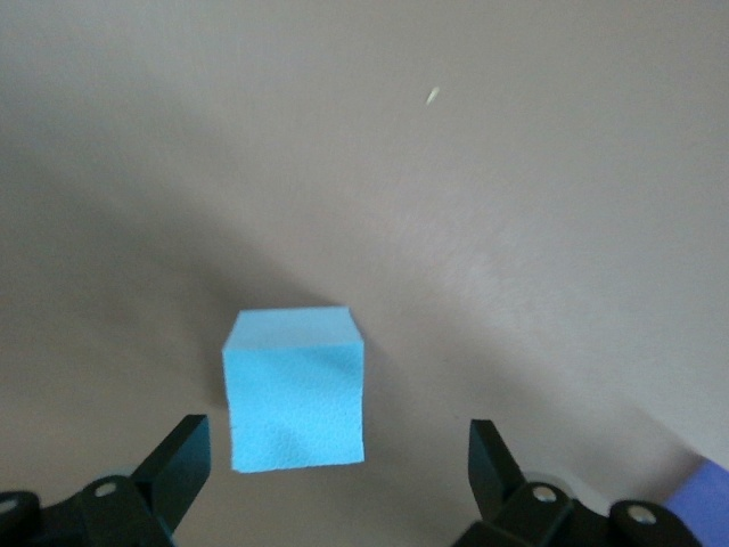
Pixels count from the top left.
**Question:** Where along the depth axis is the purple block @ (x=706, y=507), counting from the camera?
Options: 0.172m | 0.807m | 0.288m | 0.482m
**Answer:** 0.288m

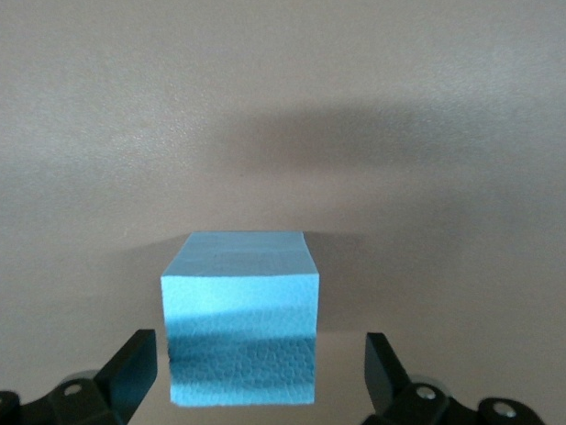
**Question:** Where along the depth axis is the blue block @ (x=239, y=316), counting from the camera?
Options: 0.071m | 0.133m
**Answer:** 0.133m

